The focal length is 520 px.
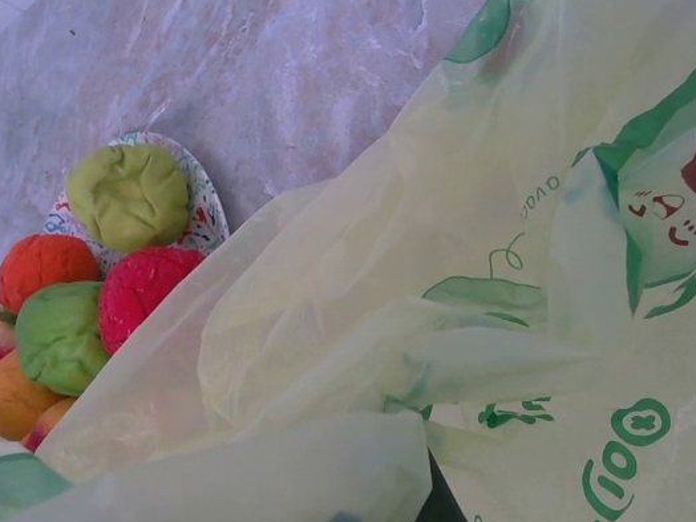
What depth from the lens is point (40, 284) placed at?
0.347m

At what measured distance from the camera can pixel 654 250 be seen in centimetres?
17.5

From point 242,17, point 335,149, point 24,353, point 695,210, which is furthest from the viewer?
point 242,17

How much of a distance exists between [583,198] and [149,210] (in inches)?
9.13

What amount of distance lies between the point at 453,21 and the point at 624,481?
8.24 inches

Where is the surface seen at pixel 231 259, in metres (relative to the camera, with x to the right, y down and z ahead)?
(-0.052, -0.001, 0.235)

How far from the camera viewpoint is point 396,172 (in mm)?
225

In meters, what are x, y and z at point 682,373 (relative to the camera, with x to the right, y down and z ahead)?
(0.112, 0.038, 0.167)

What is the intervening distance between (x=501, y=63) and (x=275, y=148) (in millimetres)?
142

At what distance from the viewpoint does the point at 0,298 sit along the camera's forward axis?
356mm

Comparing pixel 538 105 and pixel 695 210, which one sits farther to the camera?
pixel 538 105

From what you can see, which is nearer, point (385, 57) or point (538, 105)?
point (538, 105)

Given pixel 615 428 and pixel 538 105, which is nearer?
pixel 615 428

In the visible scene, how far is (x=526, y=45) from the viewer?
21.3 cm

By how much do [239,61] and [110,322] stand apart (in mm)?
181

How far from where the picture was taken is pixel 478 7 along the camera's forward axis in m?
0.239

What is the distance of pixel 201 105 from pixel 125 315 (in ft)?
0.531

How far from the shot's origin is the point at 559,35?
0.205 metres

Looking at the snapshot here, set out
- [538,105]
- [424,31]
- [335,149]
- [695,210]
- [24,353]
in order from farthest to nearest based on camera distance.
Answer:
1. [24,353]
2. [335,149]
3. [424,31]
4. [538,105]
5. [695,210]

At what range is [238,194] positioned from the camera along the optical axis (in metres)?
0.323

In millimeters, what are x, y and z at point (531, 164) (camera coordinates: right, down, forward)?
(74, -39, 205)

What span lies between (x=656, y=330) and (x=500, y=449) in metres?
0.068

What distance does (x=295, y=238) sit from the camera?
0.737 ft
